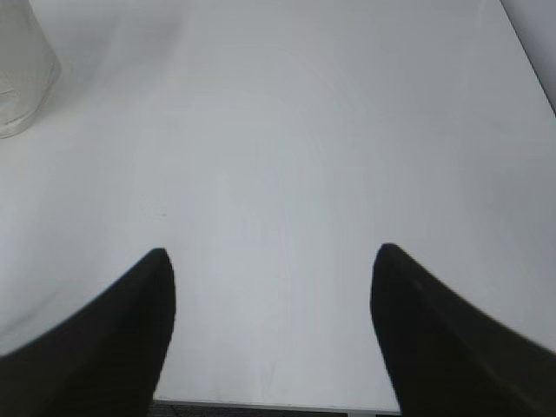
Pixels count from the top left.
Input: Tell me the distance from the camera to the bag located at <22, 75>. In centimetres, please.
Output: 41cm
Input: Aligning with the bag located at <22, 75>. Lateral correction? Vertical correction? In centimetres, please.
Output: left: 23cm, up: 1cm
